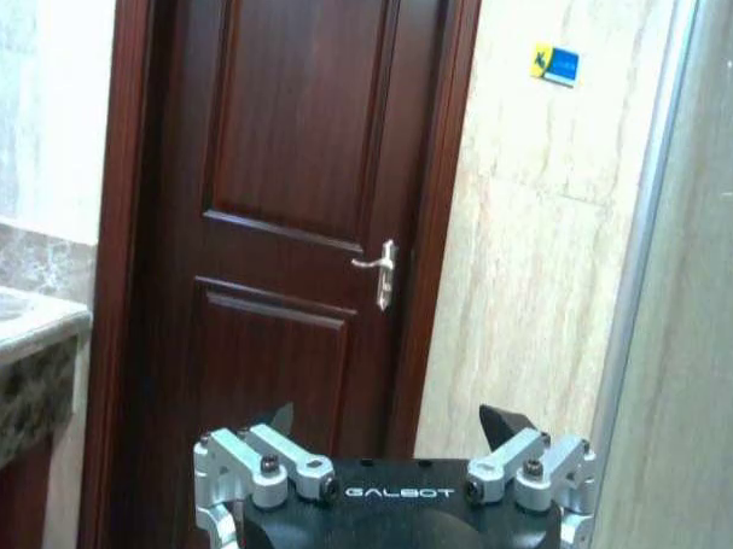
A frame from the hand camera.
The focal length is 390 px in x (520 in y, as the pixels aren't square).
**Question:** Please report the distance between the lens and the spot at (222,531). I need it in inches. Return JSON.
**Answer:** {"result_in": 5.6}

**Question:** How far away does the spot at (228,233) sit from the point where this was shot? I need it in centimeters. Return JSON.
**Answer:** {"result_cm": 100.0}

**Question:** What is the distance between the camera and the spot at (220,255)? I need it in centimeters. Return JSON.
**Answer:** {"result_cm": 100.1}

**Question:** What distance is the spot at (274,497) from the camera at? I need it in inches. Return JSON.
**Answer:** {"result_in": 4.7}

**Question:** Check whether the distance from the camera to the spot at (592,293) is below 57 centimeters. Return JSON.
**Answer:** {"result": false}

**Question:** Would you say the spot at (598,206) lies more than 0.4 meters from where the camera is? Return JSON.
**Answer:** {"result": true}

